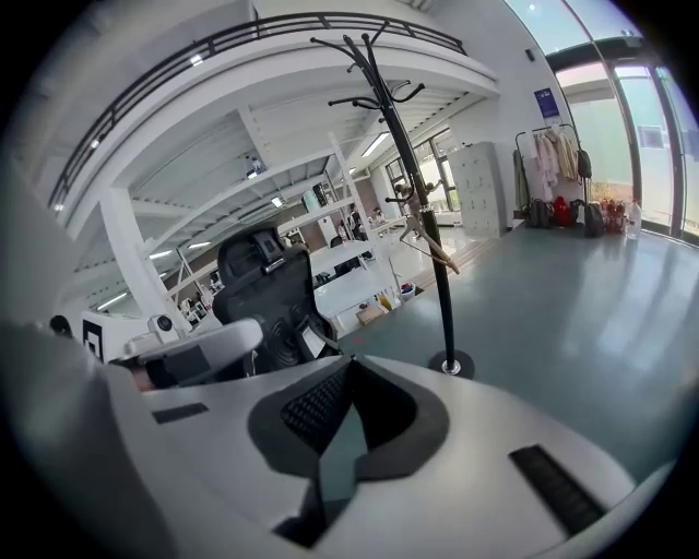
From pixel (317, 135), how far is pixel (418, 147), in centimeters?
approx. 328.4 cm
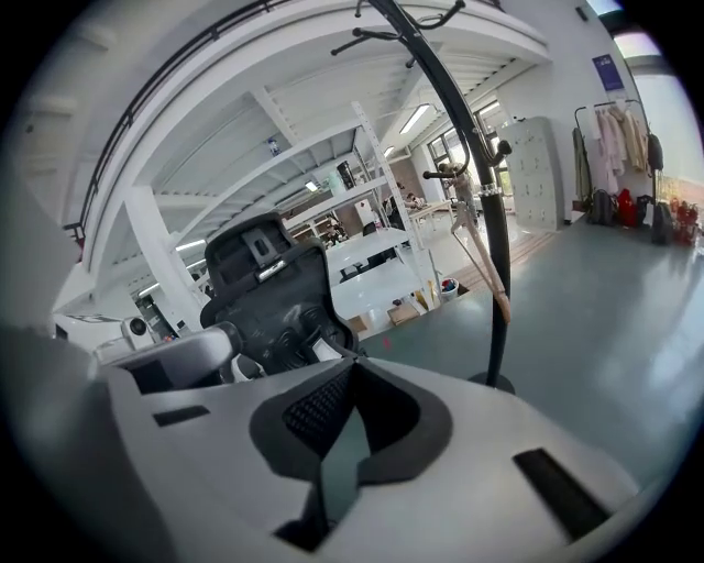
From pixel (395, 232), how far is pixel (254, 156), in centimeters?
approx. 285.0 cm
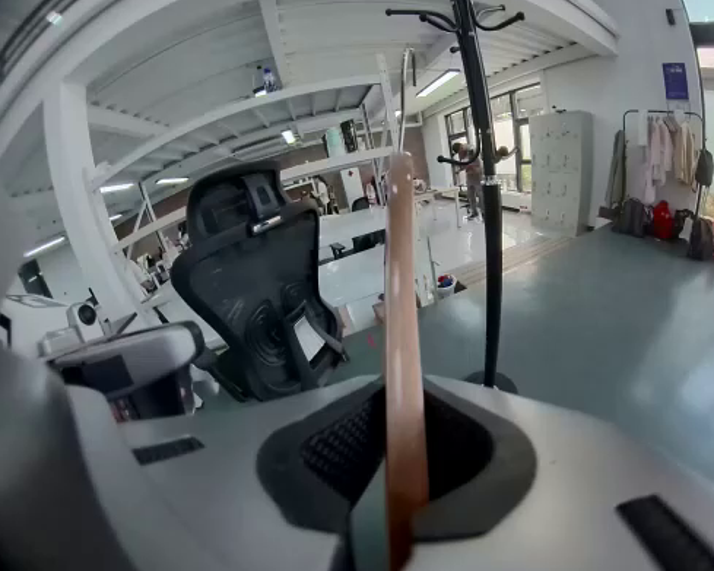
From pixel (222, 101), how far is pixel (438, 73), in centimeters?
approx. 340.0 cm
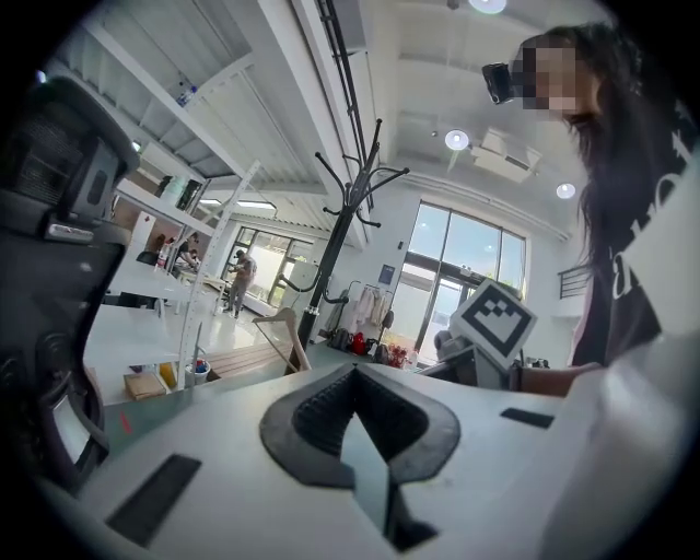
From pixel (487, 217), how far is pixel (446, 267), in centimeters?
approx. 207.9 cm
